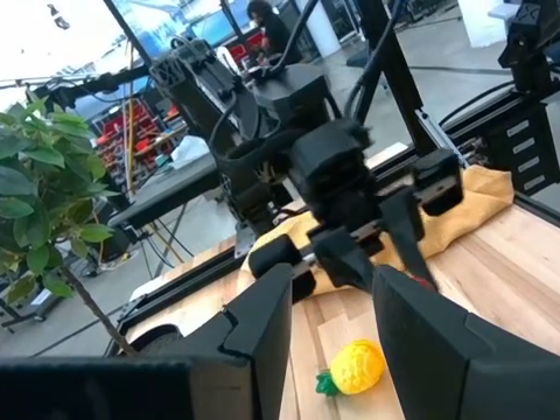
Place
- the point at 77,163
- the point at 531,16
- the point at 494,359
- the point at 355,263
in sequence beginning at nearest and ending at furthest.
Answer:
the point at 494,359
the point at 355,263
the point at 77,163
the point at 531,16

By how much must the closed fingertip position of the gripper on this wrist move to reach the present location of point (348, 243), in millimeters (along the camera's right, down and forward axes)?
(38, 6, 186)

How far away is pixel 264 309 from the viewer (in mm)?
75

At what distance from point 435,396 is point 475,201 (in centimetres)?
61.1

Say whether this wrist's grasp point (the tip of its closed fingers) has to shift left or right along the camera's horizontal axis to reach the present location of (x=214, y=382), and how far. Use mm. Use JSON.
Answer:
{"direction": "left", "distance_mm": 22}

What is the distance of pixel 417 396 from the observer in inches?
2.95

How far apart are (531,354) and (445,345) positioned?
0.042 feet

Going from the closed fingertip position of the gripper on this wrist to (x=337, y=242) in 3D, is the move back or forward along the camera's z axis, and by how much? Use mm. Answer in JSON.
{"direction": "forward", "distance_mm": 186}

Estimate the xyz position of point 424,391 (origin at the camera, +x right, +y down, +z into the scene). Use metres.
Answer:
(0.028, 0.035, 0.072)

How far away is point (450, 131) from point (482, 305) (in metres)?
0.444

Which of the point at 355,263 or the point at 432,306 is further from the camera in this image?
the point at 355,263

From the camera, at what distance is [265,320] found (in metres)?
0.070

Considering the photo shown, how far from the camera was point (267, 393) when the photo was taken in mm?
69

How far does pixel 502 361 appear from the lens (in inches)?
2.12

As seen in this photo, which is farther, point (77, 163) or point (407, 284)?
point (77, 163)

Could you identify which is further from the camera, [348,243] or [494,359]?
[348,243]

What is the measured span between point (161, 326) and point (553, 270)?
2.152ft

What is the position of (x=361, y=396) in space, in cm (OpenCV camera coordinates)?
(9.6, 22.0, 44.0)

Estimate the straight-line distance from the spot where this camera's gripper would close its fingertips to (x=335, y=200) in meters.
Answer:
0.211

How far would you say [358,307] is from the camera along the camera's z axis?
1.872 ft

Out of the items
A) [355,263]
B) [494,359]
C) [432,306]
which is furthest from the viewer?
[355,263]

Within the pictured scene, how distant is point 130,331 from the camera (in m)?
0.854

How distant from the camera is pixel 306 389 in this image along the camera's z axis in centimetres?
48.9

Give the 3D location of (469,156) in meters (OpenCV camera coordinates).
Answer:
(0.411, -0.115, 0.799)

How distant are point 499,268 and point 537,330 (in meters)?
0.115

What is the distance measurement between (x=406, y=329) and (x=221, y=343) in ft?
0.131

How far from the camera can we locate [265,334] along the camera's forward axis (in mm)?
65
